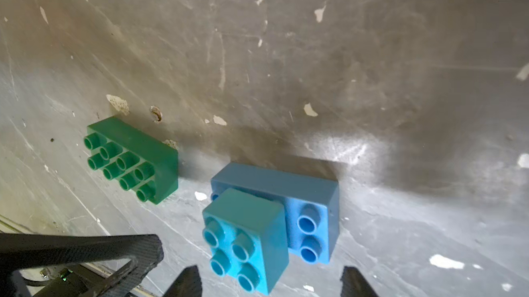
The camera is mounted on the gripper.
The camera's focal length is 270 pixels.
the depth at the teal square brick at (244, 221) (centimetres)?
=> That's 11.2 centimetres.
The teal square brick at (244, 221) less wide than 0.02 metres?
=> no
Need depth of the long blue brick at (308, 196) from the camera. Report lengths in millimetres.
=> It's roughly 122 millimetres from the lens.
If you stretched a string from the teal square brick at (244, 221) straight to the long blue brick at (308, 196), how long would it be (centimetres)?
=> Around 3.1 centimetres.
